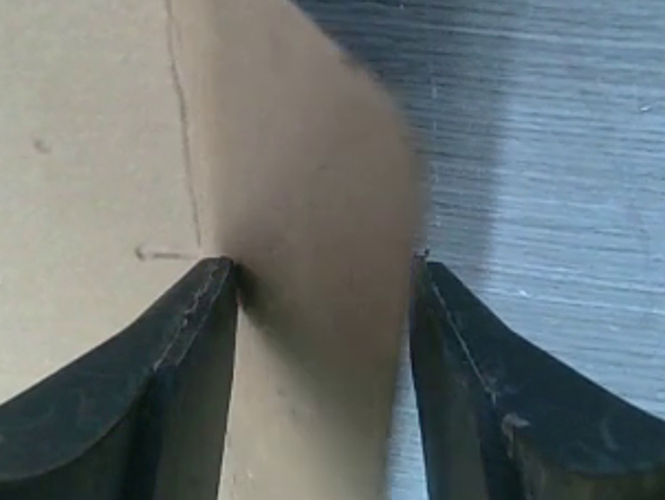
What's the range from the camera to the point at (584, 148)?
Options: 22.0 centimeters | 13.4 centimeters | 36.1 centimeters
22.0 centimeters

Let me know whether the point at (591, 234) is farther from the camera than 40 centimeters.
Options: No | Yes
No

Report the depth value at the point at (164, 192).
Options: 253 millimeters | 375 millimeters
253 millimeters

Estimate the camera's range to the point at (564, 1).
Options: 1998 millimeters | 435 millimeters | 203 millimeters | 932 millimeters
203 millimeters

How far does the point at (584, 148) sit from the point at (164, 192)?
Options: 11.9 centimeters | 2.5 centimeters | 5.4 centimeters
11.9 centimeters

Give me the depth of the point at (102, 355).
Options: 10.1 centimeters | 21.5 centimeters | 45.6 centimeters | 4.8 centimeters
10.1 centimeters

